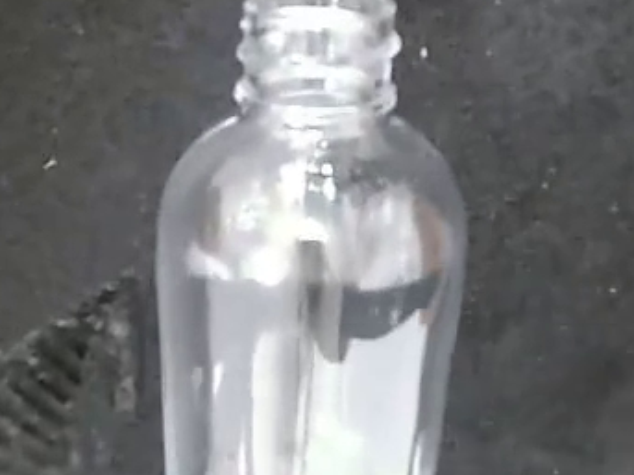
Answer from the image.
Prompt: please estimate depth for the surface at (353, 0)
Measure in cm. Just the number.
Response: 12.0

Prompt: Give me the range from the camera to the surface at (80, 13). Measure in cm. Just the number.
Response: 12.0

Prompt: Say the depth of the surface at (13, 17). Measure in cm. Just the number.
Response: 11.9

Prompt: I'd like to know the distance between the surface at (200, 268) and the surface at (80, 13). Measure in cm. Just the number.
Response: 4.3

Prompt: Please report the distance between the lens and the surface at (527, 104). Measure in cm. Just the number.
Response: 13.4

